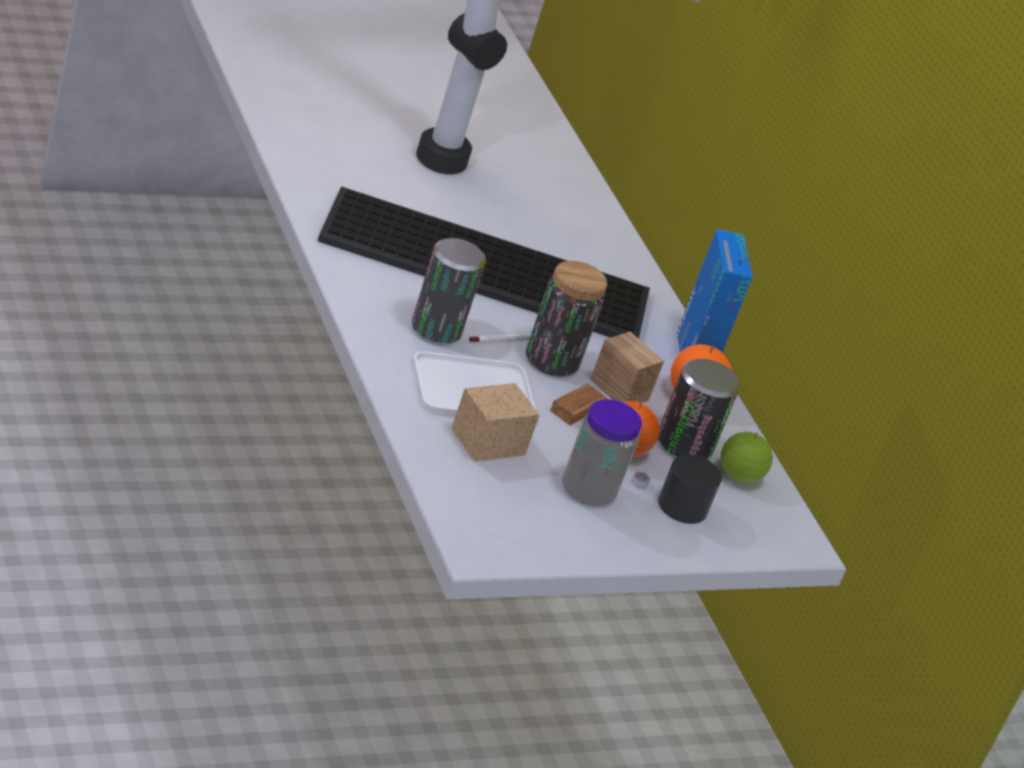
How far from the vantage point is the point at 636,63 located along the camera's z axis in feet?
13.544

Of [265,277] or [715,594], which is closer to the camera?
[715,594]

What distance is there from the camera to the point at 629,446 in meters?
2.834

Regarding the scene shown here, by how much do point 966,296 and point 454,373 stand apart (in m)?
0.732

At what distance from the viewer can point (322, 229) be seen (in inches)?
124.76

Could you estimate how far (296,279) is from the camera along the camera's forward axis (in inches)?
170.26

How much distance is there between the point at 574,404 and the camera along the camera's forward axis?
3007 mm

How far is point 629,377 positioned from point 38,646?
0.976 metres

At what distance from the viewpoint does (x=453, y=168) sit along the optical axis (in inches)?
133.13

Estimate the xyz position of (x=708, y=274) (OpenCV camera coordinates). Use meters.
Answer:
(0.251, -0.140, 3.129)

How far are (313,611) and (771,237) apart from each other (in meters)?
0.892

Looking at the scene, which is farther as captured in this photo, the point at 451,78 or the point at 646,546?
the point at 451,78

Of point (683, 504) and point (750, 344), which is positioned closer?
point (683, 504)

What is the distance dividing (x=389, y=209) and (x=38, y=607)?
792mm

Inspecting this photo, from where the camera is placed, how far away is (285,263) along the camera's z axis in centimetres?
435.5

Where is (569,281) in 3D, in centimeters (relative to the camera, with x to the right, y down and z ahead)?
(7.0, -12.5, 300.2)

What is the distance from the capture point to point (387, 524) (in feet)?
12.650
